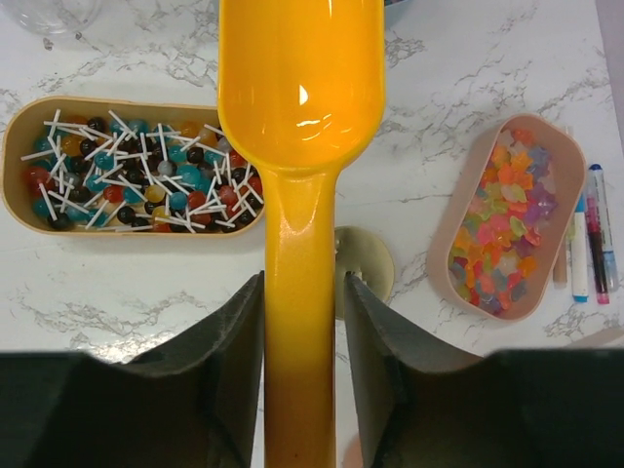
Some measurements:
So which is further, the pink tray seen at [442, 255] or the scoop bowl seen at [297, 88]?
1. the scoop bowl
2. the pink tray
2.
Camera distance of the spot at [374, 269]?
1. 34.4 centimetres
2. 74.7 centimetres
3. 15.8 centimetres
1.
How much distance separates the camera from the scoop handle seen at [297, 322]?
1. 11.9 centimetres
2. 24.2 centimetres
1.
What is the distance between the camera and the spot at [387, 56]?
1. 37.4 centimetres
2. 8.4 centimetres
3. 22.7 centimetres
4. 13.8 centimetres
1.
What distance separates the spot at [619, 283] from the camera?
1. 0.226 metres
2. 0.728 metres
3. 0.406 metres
3.
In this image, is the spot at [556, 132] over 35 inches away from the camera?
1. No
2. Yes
1.
